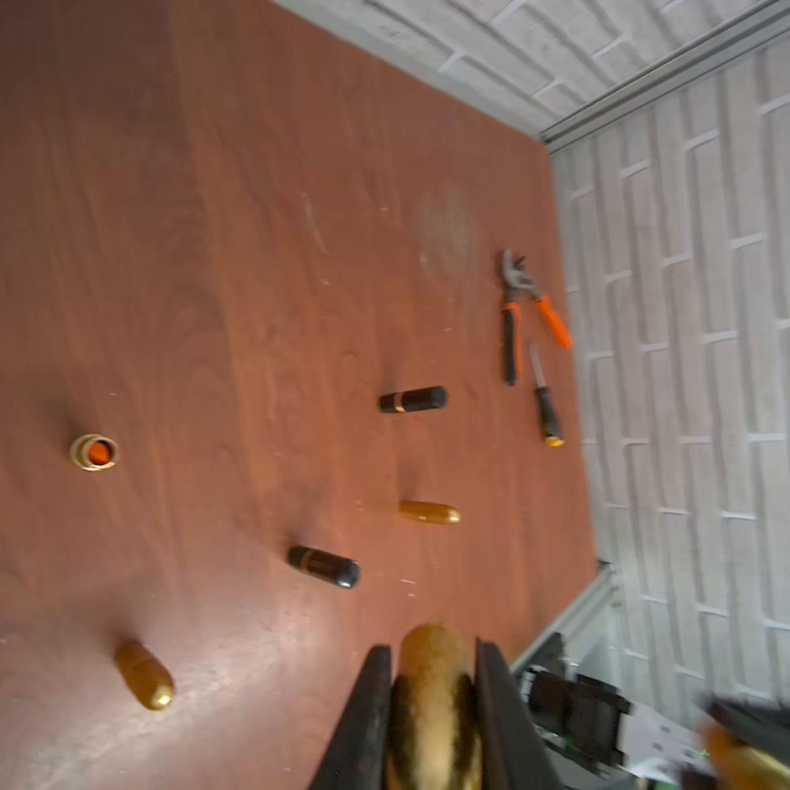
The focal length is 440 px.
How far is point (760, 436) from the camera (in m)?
0.653
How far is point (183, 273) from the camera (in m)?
0.334
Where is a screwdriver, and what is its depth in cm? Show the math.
Location: (549, 423)
Edge pixels: (534, 344), (554, 446)
Apparent span = sqrt((554 - 534)^2 + (446 - 344)^2) = 104 px
Real span ≈ 15.2 cm
Depth = focal length * real span / apparent span = 440 * 15.2 / 104 = 64.3 cm
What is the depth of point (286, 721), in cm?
37.3
